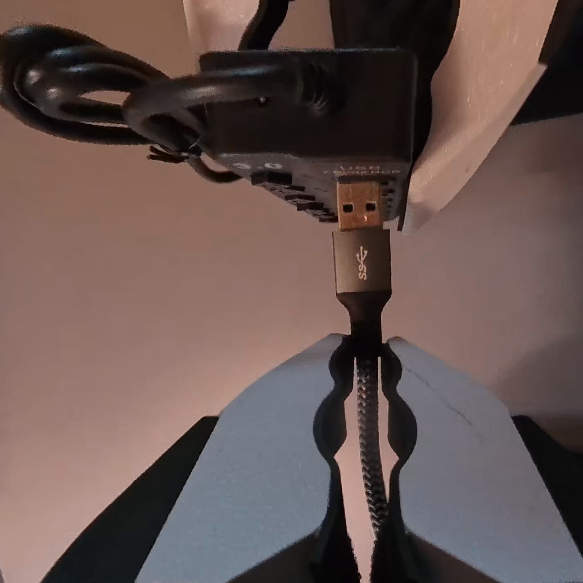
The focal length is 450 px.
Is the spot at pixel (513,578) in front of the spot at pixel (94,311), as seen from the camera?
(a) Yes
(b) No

a

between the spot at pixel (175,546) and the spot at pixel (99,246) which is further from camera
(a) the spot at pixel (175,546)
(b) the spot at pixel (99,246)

b

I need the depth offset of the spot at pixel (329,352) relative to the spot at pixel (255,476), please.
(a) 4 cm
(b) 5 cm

a

